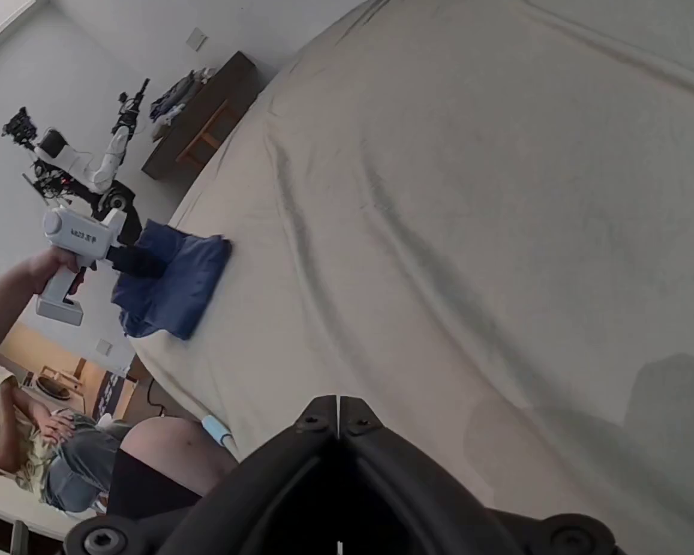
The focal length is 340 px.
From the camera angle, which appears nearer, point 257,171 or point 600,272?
point 600,272

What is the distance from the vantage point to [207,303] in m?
0.501

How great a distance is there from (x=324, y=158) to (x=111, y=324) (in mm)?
2221

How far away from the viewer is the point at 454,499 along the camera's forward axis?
2.30 inches

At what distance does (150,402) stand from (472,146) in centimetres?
217.4

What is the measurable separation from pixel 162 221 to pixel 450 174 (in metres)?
2.418

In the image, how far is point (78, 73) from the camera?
5.425 ft

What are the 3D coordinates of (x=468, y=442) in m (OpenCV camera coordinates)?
(0.067, 0.092, 0.168)

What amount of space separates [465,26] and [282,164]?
411mm

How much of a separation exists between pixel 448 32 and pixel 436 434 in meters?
0.585

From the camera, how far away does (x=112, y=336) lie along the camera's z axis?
197.3 cm

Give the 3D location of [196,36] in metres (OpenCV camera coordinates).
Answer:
(-0.871, -1.382, 1.509)

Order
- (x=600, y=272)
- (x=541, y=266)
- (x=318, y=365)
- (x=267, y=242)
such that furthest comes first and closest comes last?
(x=267, y=242) > (x=318, y=365) > (x=541, y=266) > (x=600, y=272)

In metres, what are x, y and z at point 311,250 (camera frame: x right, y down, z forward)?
(-0.040, -0.030, 0.376)

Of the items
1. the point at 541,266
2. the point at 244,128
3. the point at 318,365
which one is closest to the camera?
the point at 541,266

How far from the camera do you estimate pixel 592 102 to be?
21.0 cm

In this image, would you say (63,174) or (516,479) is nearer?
(516,479)

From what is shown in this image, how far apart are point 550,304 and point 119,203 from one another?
6.101ft

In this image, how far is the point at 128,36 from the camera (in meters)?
1.581

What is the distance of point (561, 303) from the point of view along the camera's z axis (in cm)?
17.1

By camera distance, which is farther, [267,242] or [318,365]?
[267,242]

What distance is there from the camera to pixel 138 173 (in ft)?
6.775

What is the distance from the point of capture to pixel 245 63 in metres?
1.597
